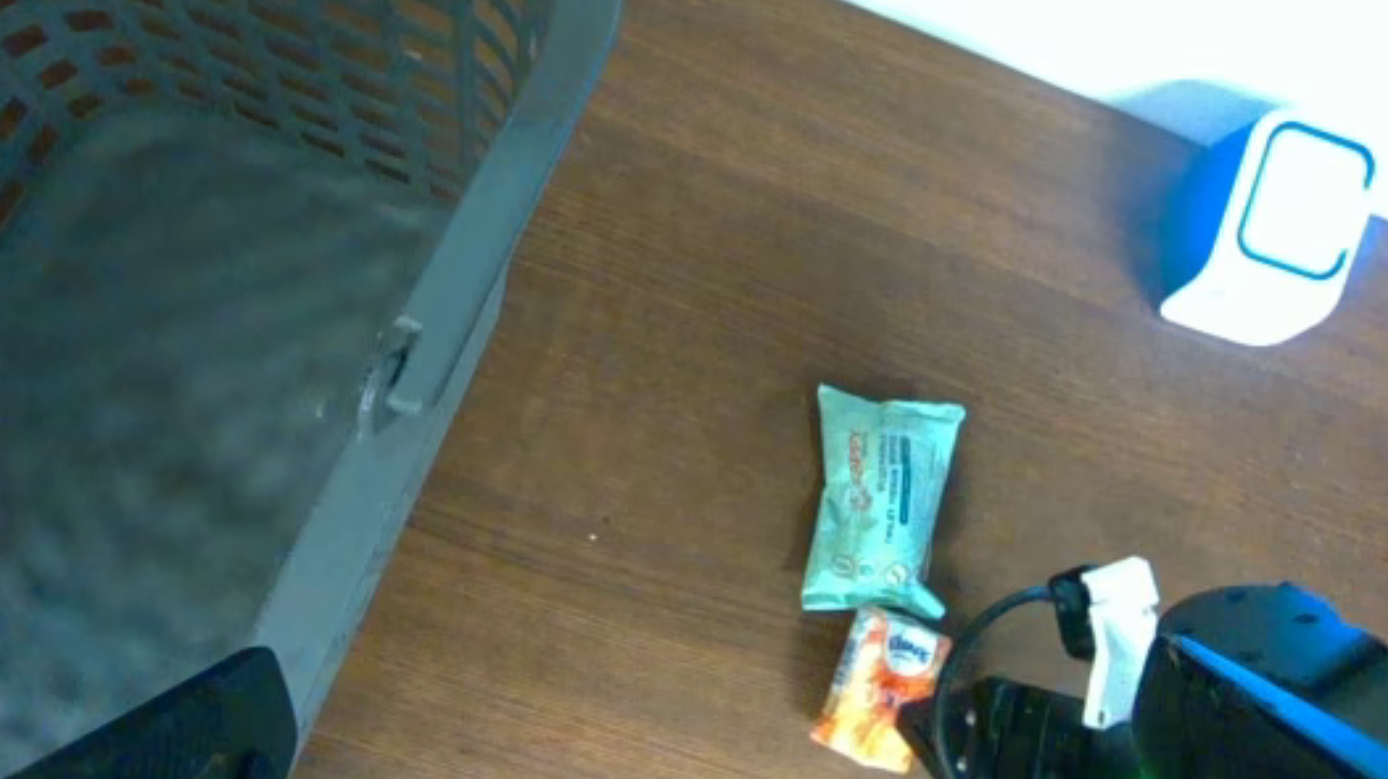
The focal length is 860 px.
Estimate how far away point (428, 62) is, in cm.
38.1
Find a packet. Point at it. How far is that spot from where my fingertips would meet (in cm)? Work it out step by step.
Where the fingertips would meet: at (711, 692), depth ≈ 9.5 cm
Packet: at (890, 439), depth ≈ 49.1 cm
Ahead = object depth - fingertip depth = 49.1 - 9.5 = 39.6 cm
Right of the fingertips ≈ 9.9 cm
Down from the fingertips ≈ -0.5 cm
Total distance = √(ahead² + right² + down²) = √(39.6² + 9.9² + (-0.5)²) = 40.8 cm
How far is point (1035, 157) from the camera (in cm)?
58.1
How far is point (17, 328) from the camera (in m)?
0.436
